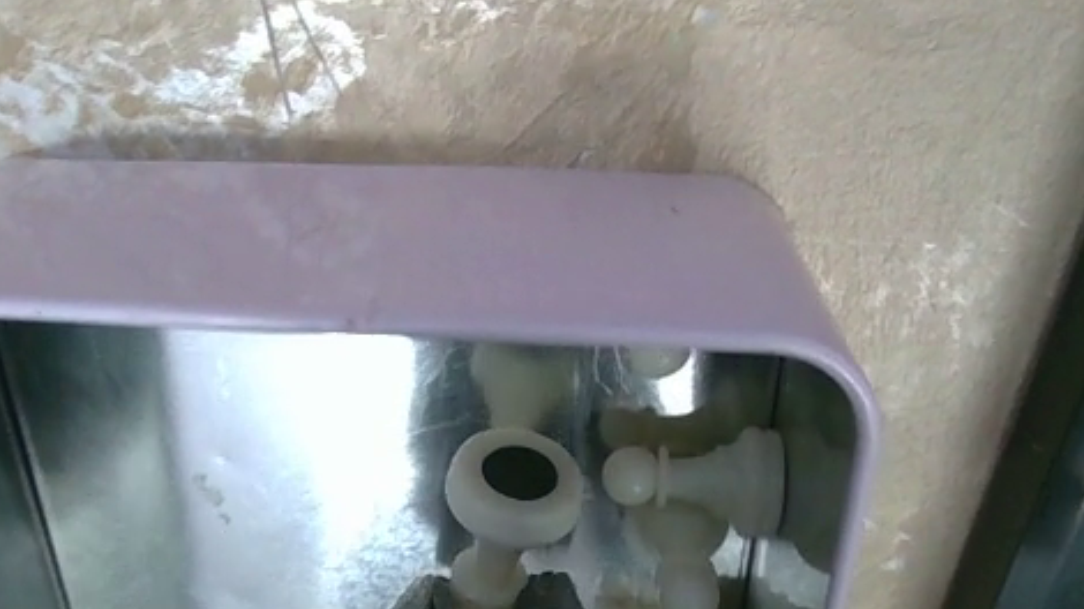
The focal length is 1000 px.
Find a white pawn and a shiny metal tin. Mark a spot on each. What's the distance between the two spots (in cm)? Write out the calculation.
White pawn: at (513, 492), depth ≈ 13.1 cm
Shiny metal tin: at (257, 247), depth ≈ 10.0 cm
Difference in the image plane ≈ 3.6 cm
Depth difference = 13.1 - 10.0 = 3.1 cm
Distance = sqrt(difference in the image plane^2 + depth difference^2) = sqrt(3.6^2 + 3.1^2) = 4.8 cm
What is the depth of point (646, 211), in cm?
11.3
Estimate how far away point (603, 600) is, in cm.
16.0
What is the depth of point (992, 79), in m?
0.121
